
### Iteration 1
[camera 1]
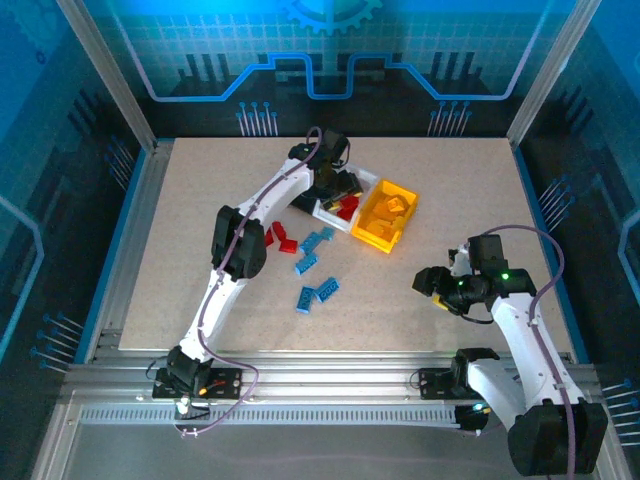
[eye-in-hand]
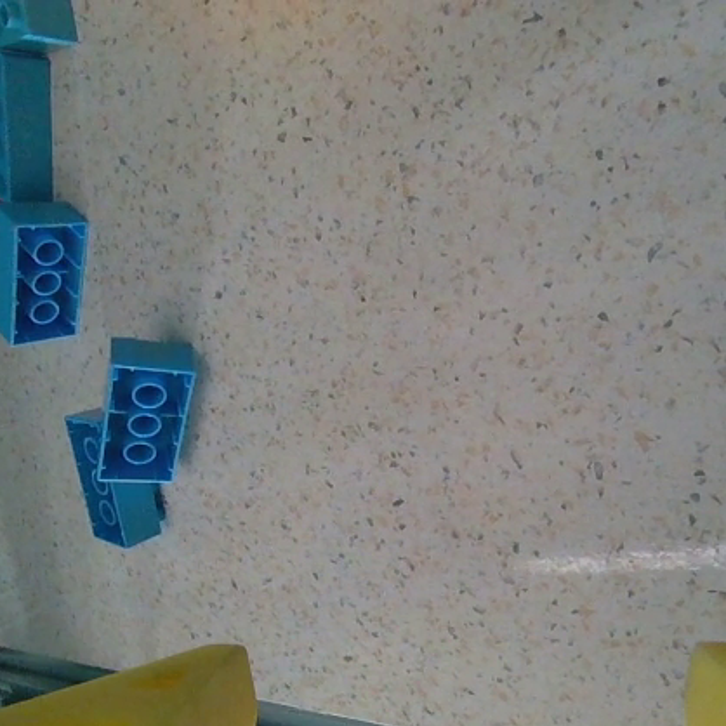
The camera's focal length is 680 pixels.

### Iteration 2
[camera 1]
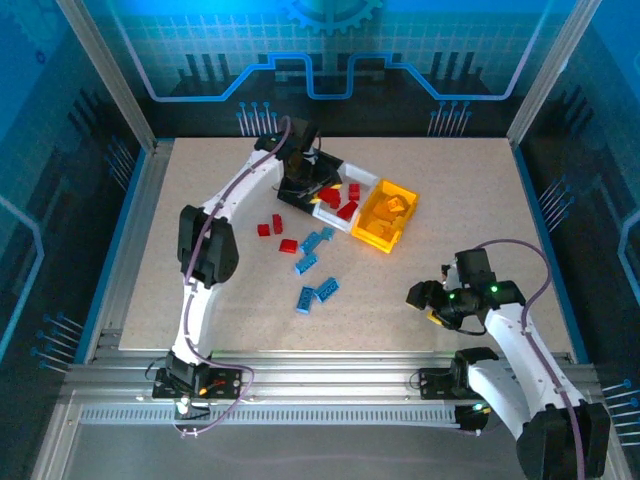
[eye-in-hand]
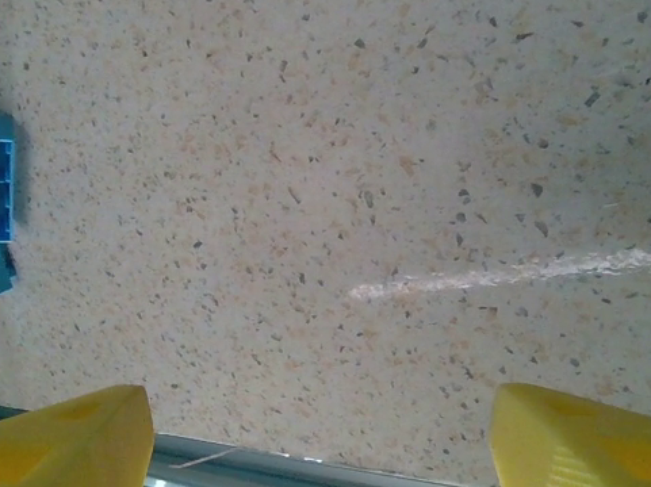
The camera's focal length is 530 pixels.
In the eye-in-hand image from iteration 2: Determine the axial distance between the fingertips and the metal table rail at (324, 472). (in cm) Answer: 8 centimetres.
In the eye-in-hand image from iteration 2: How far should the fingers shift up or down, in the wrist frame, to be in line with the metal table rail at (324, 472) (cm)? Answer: Down by 12 centimetres.
